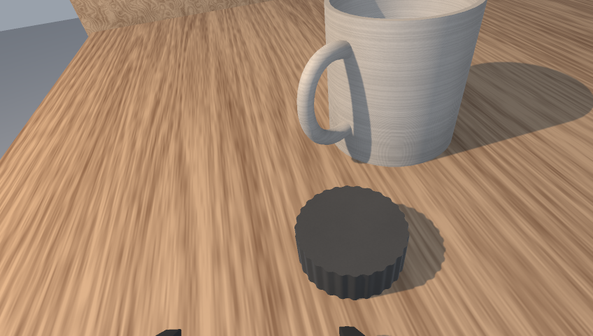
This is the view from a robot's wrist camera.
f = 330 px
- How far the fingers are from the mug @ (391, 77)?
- 14.2 cm.
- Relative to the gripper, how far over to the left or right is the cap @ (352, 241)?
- Right by 4.1 cm.
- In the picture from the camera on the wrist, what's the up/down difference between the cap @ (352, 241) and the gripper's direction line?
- Up by 3.1 cm.
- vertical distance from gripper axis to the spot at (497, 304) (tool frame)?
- Up by 0.4 cm.
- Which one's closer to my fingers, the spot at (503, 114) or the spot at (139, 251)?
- The spot at (139, 251).
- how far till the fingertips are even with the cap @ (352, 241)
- 2.4 cm.
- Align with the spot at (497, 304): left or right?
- Right.
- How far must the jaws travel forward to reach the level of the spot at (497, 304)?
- 1.6 cm.
